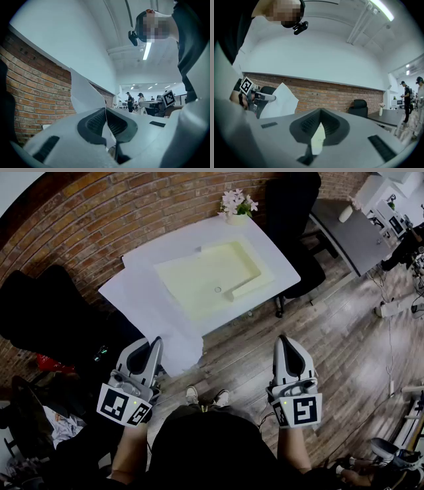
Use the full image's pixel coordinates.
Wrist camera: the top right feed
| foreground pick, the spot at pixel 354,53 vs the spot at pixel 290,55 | spot at pixel 290,55 |
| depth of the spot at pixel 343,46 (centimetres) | 110.8 |
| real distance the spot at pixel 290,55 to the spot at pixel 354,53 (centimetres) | 161.0 |
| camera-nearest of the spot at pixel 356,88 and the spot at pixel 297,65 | spot at pixel 297,65 |
